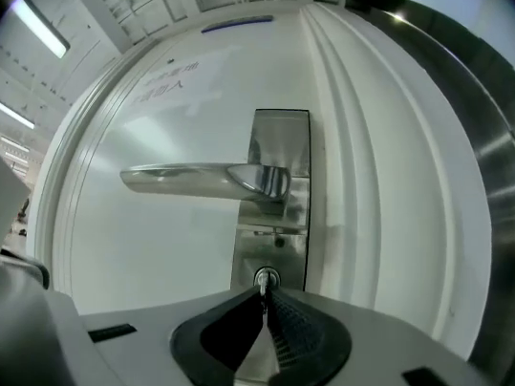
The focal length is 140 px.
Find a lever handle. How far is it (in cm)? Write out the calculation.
Location: (235, 182)
Edges: (204, 196), (206, 163)
Size in the image = sqrt((206 - 204)^2 + (196 - 163)^2) = 33 px
Real size ≈ 1.9 cm
Depth = focal length * real size / size in the image = 140 * 1.9 / 33 = 8.1 cm
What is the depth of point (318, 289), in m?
0.12
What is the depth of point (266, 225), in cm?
12.5
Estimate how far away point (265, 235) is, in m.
0.12
